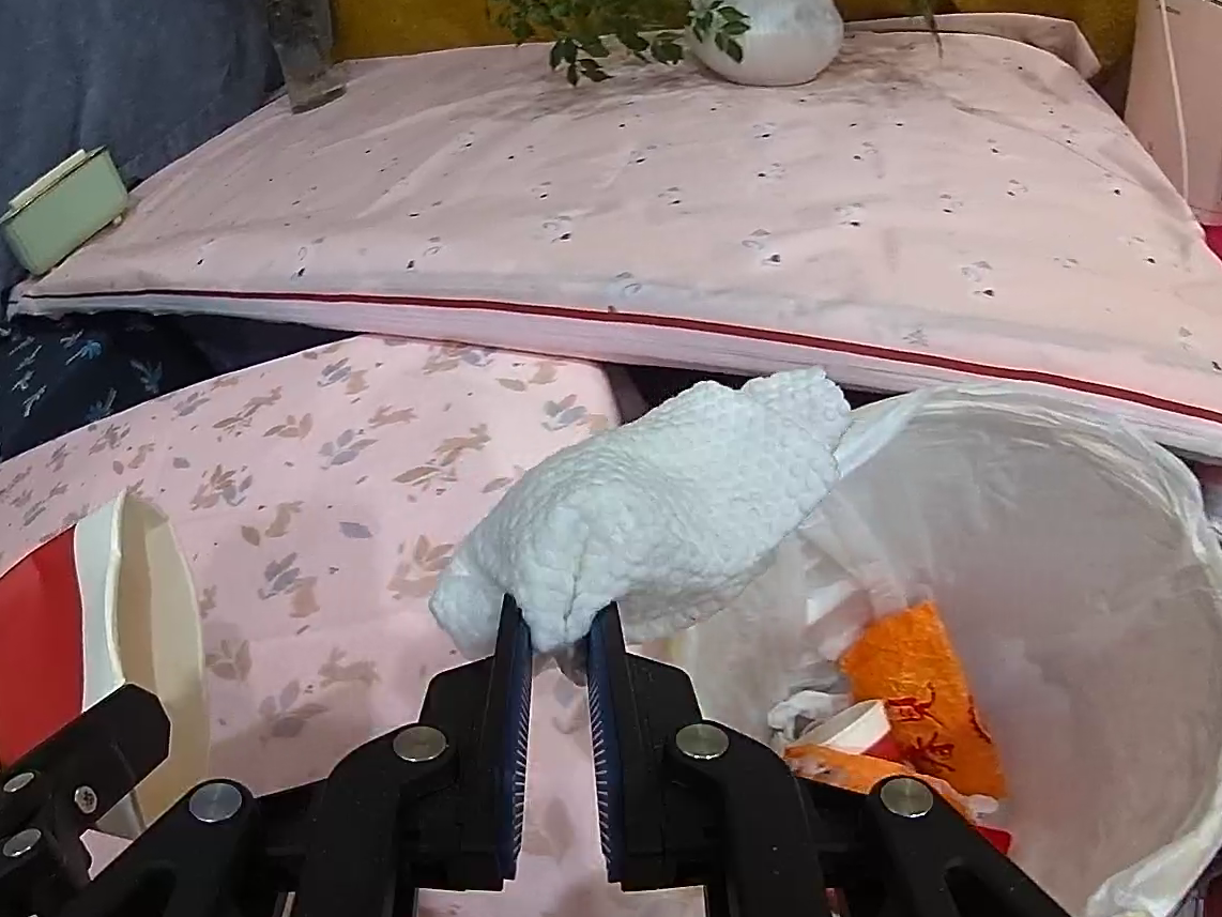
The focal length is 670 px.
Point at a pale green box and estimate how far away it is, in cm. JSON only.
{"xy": [60, 220], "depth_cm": 67.8}
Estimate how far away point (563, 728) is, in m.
0.218
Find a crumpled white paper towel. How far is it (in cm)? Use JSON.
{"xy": [665, 504], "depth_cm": 12.9}
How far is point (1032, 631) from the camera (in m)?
0.296
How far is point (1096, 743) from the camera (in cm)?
23.6
